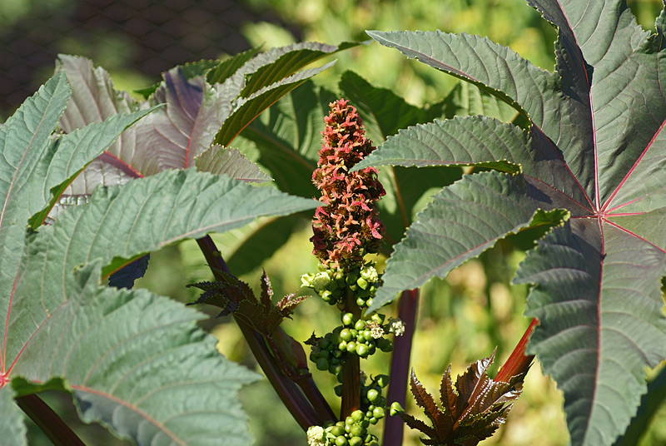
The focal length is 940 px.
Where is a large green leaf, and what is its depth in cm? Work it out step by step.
Location: (184, 110)
Opposite edges: (67, 130), (354, 45)
Apparent span = sqrt((354 - 67)**2 + (130 - 45)**2) = 299 px
True span ~ 20.1 cm
Distance from the camera = focal length * true span / apparent span = 940 * 20.1 / 299 = 63.2 cm
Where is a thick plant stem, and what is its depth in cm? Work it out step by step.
Location: (263, 350)
Opposite edges: (200, 239), (308, 427)
Apparent span = sqrt((308 - 200)**2 + (427 - 239)**2) = 217 px
True span ~ 12.8 cm
Distance from the camera = focal length * true span / apparent span = 940 * 12.8 / 217 = 55.4 cm
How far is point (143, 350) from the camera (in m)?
0.436
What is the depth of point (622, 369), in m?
0.439
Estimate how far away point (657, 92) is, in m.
0.563
